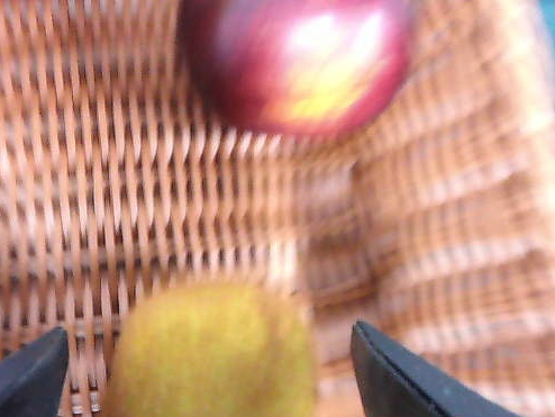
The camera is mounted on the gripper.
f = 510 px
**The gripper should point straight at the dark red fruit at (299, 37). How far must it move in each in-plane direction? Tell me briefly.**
Move the gripper 21mm right and 68mm up.

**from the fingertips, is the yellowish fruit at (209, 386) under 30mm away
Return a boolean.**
True

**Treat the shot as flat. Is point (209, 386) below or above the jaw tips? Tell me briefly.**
Point (209, 386) appears below the jaw tips in the shot.

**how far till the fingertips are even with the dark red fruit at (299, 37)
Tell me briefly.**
Still 32mm.

